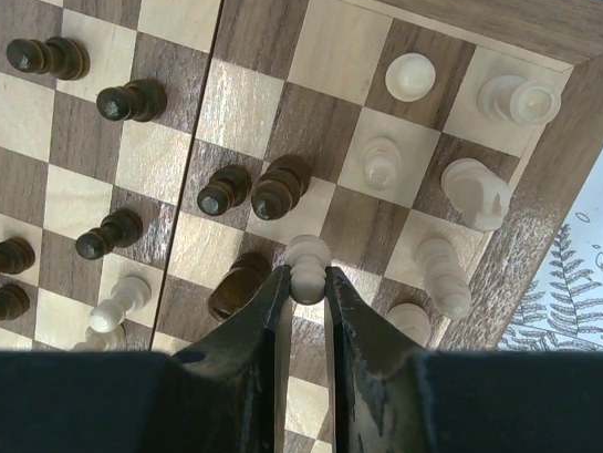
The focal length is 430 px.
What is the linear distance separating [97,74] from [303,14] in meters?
0.083

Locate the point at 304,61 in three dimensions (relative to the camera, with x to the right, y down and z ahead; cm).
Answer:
(0.1, -5.9, 15.4)

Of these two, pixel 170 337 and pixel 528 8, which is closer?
pixel 528 8

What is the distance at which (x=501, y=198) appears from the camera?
0.123 metres

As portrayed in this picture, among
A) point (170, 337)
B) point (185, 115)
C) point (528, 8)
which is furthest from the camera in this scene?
point (170, 337)

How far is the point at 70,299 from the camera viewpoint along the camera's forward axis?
20.3 cm

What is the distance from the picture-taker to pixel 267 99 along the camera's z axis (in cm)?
16.0

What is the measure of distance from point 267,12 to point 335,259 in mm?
96

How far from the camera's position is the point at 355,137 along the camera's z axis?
6.30 inches

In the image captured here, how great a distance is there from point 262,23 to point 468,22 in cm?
7.0

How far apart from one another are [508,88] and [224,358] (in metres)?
0.116

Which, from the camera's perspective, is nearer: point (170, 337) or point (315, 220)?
point (315, 220)

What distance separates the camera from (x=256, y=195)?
0.133 meters

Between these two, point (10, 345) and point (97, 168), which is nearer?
point (97, 168)

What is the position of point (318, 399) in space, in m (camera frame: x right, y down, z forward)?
(0.008, 0.080, 0.200)

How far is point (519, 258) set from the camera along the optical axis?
0.166 meters

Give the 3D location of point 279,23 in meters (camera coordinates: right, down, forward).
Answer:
(-0.008, -0.071, 0.151)

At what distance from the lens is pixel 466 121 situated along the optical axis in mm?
152

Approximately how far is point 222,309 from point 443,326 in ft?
0.303

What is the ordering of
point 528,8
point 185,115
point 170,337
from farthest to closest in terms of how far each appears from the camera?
point 170,337
point 185,115
point 528,8

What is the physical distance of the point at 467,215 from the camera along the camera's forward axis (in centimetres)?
13.2

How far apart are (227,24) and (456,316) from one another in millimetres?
126

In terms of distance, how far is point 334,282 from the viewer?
4.96 inches
